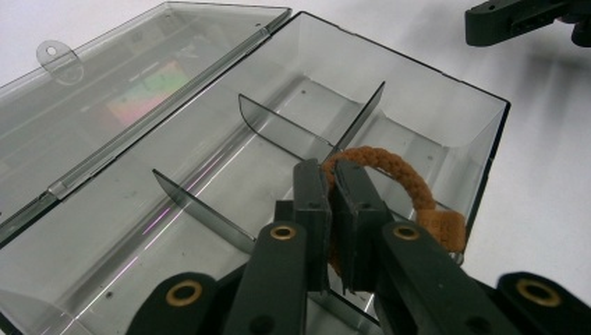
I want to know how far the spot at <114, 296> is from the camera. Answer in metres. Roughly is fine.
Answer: Roughly 0.13 metres.
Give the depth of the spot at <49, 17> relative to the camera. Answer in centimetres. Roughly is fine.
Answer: Estimated at 22 centimetres.
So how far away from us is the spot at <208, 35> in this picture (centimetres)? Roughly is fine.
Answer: Around 23 centimetres.
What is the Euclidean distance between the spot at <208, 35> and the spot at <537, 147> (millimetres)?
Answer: About 239 millimetres, straight-line.
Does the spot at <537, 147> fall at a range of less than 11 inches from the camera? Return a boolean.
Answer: True
